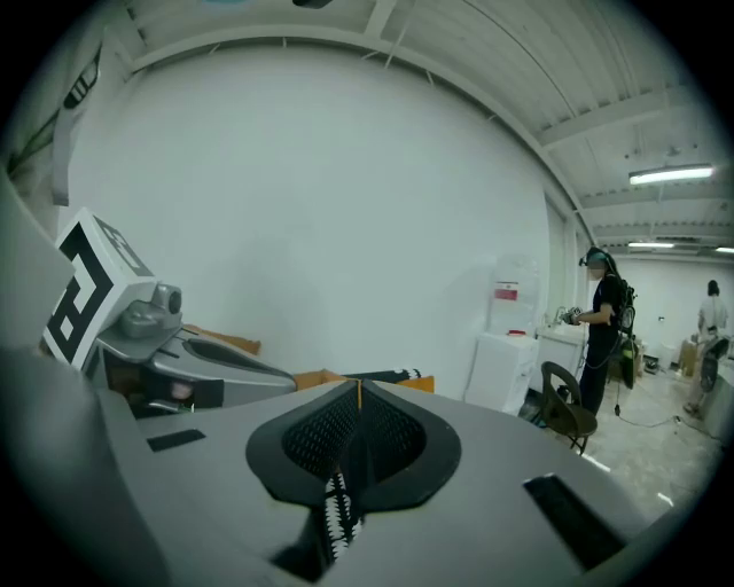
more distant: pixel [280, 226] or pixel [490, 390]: pixel [490, 390]
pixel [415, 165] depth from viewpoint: 83.4 cm
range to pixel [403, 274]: 83.8 cm
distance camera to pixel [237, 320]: 63.3 cm
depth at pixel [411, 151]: 82.4 cm
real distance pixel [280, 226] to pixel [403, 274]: 60.1 cm
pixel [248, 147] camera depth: 59.0 cm
